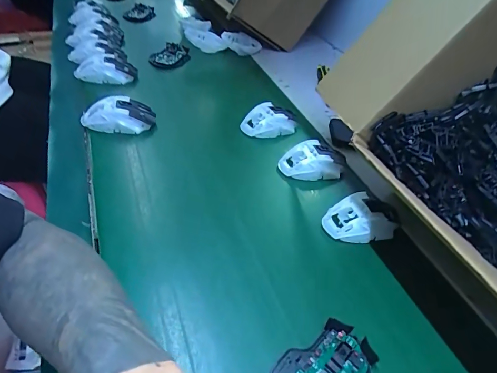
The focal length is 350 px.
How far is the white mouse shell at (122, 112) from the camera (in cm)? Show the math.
Edge pixels: (80, 117), (156, 120)
Physical size ≈ 12.2 cm
Size in pixels = √((156 - 80)² + (120 - 117)²) = 76 px
Distance = focal length × physical size / size in pixels = 350 × 12.2 / 76 = 56.2 cm
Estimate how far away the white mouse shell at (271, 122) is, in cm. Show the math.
Edge pixels: (239, 125), (296, 124)
Physical size ≈ 10.4 cm
Size in pixels = √((296 - 239)² + (125 - 124)²) = 57 px
Distance = focal length × physical size / size in pixels = 350 × 10.4 / 57 = 63.9 cm
